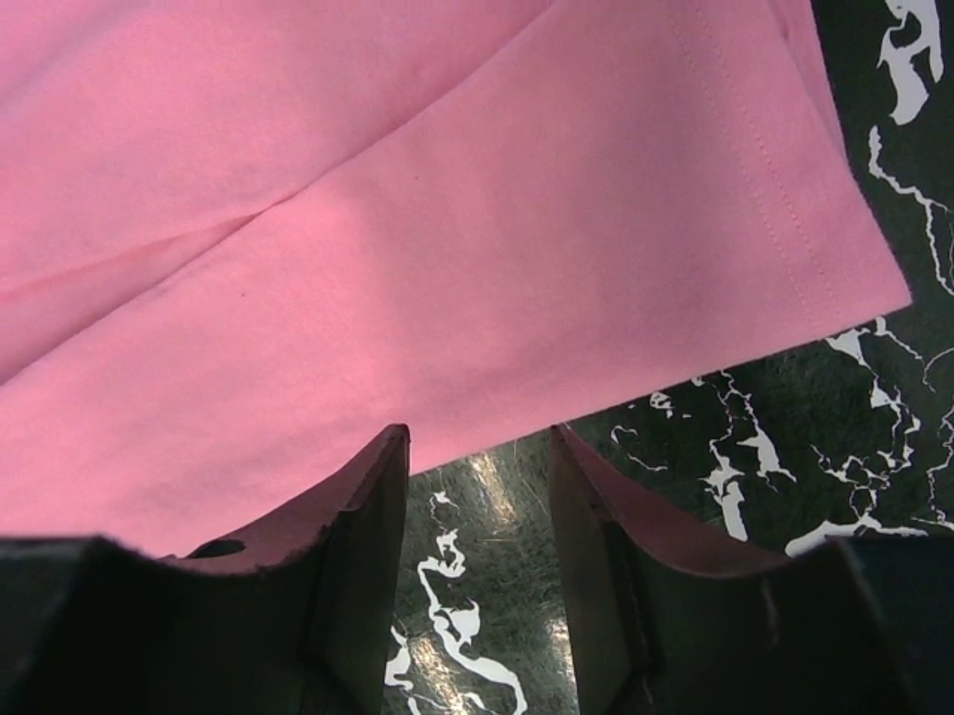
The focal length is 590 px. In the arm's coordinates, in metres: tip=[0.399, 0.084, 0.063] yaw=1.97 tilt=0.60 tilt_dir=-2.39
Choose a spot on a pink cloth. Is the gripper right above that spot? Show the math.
Pink cloth: at (303, 224)
Spot straight below the gripper: (512, 377)
Error right in the image ≈ -0.067 m
Error up in the image ≈ 0.050 m
Image right, in the arm's axes = (cos(yaw), sin(yaw)) = (cos(1.97), sin(1.97)) = (-0.389, 0.921)
Image up, in the arm's axes = (-sin(yaw), cos(yaw)) = (-0.921, -0.389)
Move = error right · image right + error up · image up = -0.067 · (-0.389, 0.921) + 0.050 · (-0.921, -0.389) = (-0.020, -0.081) m
Goal = tip + move = (0.399, 0.084) + (-0.020, -0.081) = (0.379, 0.003) m
Distance to move = √((-0.020)² + (-0.081)²) = 0.083 m
Lined up (within 0.02 m)? 0.083 ≥ 0.02, so no
